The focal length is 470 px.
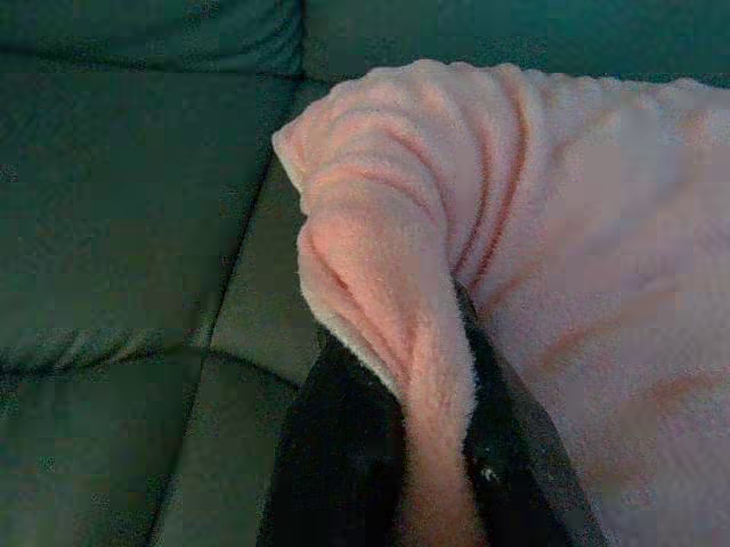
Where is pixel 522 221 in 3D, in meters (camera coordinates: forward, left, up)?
(0.107, -0.034, 0.012)

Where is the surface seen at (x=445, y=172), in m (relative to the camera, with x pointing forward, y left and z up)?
(0.102, -0.016, 0.023)

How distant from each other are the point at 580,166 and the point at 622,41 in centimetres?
34.0

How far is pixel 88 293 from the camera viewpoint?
0.32 m

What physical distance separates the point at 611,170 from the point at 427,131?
47mm

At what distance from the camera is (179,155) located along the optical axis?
0.38 metres

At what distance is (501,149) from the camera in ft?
0.36

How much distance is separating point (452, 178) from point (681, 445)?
0.06 meters

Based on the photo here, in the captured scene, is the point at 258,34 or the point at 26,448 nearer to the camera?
the point at 26,448

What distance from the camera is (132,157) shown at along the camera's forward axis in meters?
0.37

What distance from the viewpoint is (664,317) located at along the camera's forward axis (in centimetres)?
9.2

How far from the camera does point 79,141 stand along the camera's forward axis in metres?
0.37

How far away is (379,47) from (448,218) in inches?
14.24

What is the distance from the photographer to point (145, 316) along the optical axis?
31.8 centimetres

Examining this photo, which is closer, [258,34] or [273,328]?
[273,328]

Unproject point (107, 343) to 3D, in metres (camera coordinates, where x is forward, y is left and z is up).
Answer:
(0.310, 0.177, -0.046)

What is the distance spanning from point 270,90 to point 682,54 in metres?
0.34

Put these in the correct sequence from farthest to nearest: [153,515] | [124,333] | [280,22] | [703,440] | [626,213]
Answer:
1. [280,22]
2. [124,333]
3. [153,515]
4. [626,213]
5. [703,440]

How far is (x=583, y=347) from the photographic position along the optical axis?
90 millimetres

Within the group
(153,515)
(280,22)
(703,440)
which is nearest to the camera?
(703,440)

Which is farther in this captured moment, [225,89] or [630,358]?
[225,89]

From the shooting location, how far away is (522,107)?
0.12 meters
